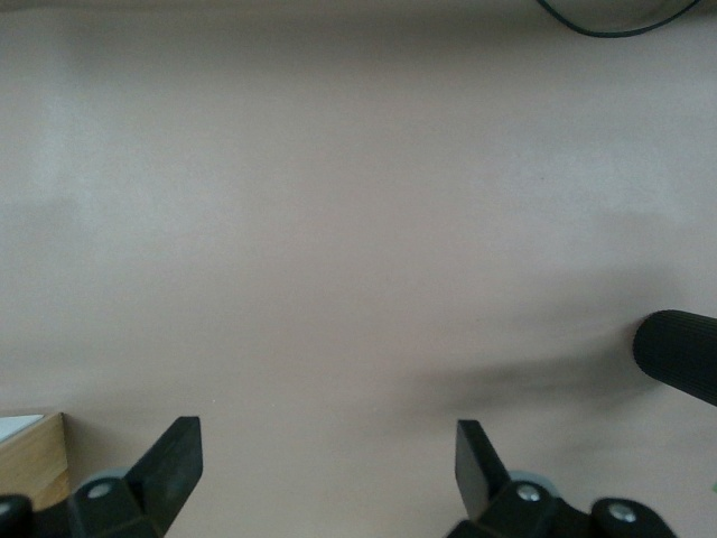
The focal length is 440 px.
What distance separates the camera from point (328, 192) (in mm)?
544

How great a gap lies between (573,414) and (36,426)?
667mm

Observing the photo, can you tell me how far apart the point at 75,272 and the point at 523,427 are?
0.61 m

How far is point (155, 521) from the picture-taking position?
0.12m

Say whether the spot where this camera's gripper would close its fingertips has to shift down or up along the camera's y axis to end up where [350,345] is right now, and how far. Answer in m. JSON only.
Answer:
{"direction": "down", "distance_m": 0.036}

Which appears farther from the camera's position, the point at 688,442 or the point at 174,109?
the point at 688,442

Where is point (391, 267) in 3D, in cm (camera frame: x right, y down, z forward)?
(3.8, -0.4, 55.3)

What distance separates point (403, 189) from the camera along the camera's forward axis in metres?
0.55

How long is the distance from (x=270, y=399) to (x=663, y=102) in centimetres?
63.5

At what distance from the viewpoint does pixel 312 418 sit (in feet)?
1.83

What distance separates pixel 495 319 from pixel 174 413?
43.0 centimetres

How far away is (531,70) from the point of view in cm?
54.5

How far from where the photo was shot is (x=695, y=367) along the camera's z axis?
47.0cm

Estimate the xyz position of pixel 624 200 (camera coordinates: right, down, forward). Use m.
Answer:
(0.343, -0.092, 0.561)

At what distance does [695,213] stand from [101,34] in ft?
2.58

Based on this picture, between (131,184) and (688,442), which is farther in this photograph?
(688,442)

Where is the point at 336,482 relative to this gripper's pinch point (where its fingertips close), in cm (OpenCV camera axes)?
(-2.1, 21.7, 40.1)

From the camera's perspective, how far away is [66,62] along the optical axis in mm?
522

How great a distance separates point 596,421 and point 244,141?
0.59 meters

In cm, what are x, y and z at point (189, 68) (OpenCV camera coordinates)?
(-21.0, -24.8, 52.8)

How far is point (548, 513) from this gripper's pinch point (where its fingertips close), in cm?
8.5

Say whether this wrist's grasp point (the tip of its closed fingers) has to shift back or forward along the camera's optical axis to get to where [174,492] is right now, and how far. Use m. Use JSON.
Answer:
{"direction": "back", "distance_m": 0.034}

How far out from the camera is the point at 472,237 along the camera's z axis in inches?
21.85

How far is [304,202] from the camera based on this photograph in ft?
1.78

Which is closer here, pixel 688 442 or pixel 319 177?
pixel 319 177
